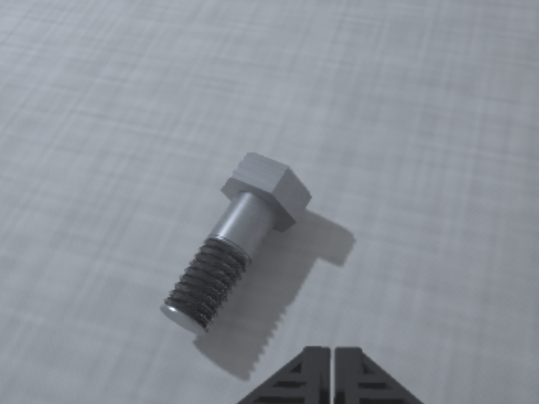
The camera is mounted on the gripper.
### What would it take, sideways and vertically, for the arm to point at the bolt located at (236, 238)?
A: 36 mm right / 8 mm up B: 36 mm left / 8 mm up
B: 36 mm left / 8 mm up

### my fingertips and the surface at (34, 198): how far apart?
A: 263 mm B: 115 mm C: 174 mm D: 398 mm
C: 174 mm

### the surface at (17, 166) less than 100 mm from the end effector fingertips
A: No B: Yes
A: No

### If we only count the gripper's forward direction, how far is the bolt located at (236, 238) from the fingertips?
A: 39 mm B: 64 mm
B: 64 mm

